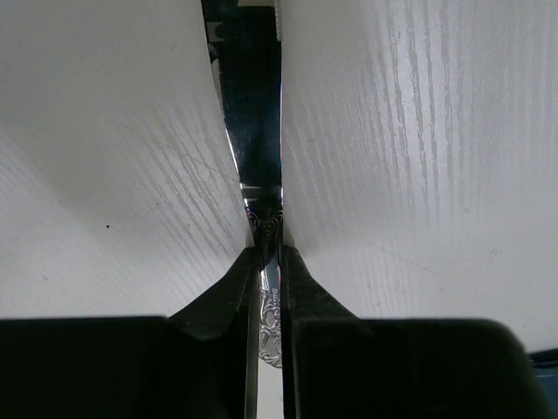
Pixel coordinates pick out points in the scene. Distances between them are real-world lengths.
what is distance between pixel column 8, row 222 and pixel column 76, row 204 -> around 1.2 in
what is distance between pixel column 476, row 173 and pixel column 97, row 40 -> around 4.9 in
what is distance between pixel column 105, row 39 and pixel column 381, row 136 -> around 3.4 in
From this vantage point, how far off is pixel column 8, row 222? -> around 5.5 in
Can you see whether pixel column 405, row 286 or pixel column 381, row 136 is farther from the camera? -> pixel column 405, row 286
Who's closer to the camera, pixel column 105, row 39 or pixel column 76, row 204? -> pixel column 105, row 39
